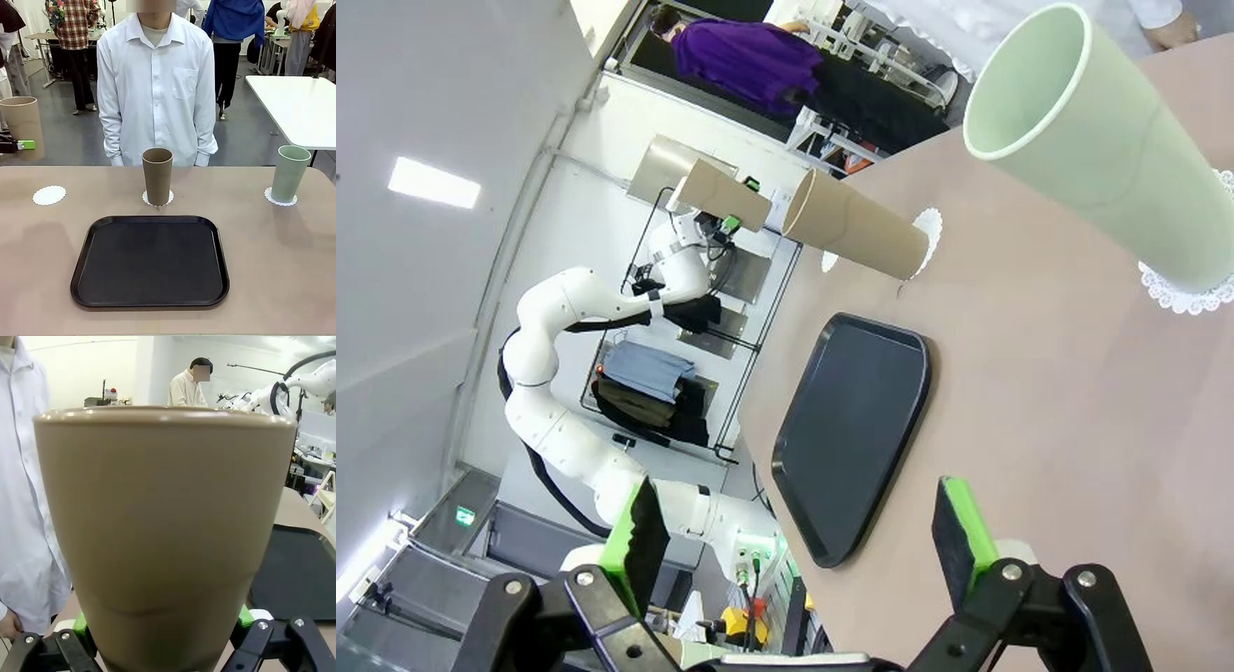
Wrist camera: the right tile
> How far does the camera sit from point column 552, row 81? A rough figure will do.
3.2 m
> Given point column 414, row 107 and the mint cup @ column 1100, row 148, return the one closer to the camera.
the mint cup @ column 1100, row 148
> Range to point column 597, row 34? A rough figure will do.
3.6 m
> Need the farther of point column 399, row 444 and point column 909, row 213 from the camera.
point column 399, row 444
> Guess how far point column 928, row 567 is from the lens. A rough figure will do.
0.4 m
